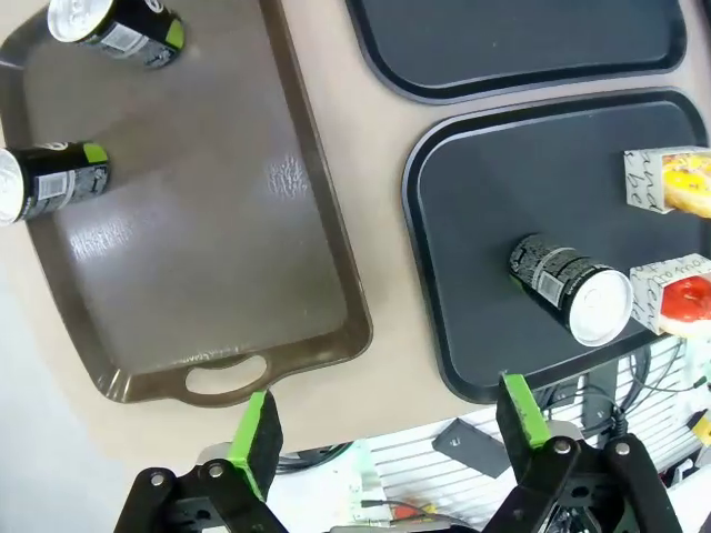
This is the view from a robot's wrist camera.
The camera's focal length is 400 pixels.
the brown tray at column 223, row 277 distance from lens:
33 centimetres
point column 358, row 248 distance from the brown tray at column 223, row 277:
12 centimetres
sensor-to-point column 39, row 420 distance:
39 centimetres
how much farther point column 29, row 329 is than point column 216, row 154:
5 centimetres
